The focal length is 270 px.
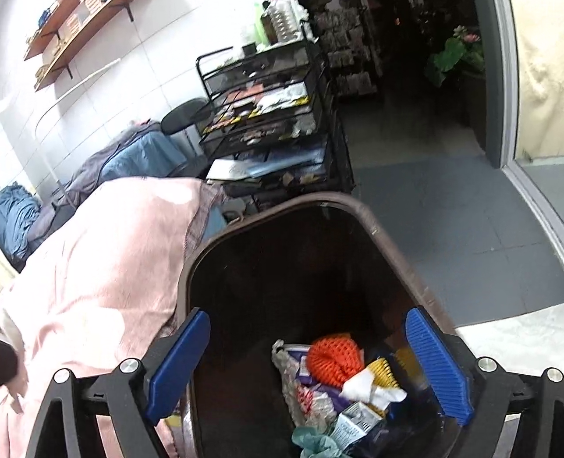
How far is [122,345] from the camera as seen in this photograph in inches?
6.57

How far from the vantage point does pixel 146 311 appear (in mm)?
225

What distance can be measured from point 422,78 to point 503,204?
2.365 m

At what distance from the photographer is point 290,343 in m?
0.437

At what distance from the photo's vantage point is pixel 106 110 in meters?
1.374

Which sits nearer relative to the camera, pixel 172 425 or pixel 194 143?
pixel 172 425

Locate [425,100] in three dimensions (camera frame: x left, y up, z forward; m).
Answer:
(-1.413, 1.329, 2.227)

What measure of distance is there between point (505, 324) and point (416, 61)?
124.54 inches

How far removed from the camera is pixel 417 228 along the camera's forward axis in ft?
3.466

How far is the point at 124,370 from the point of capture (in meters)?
0.065

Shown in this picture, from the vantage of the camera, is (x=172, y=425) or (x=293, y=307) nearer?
(x=172, y=425)

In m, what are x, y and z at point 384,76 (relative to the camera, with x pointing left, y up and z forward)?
(-1.195, 1.867, 2.730)

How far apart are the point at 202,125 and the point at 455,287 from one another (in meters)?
0.979

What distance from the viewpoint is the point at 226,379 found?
10.04 inches

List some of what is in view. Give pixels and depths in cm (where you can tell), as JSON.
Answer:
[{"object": "small printed carton", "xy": [356, 426], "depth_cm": 25.3}, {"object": "crumpled white scrap", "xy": [359, 388], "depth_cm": 30.3}, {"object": "teal crumpled tissue", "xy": [320, 452], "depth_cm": 25.0}, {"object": "orange foam net sleeve", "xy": [335, 360]}, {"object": "bin", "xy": [198, 279], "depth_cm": 28.6}]

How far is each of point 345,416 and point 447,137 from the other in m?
1.910

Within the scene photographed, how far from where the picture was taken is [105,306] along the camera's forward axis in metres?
0.213

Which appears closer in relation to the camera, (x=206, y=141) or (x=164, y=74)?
(x=206, y=141)
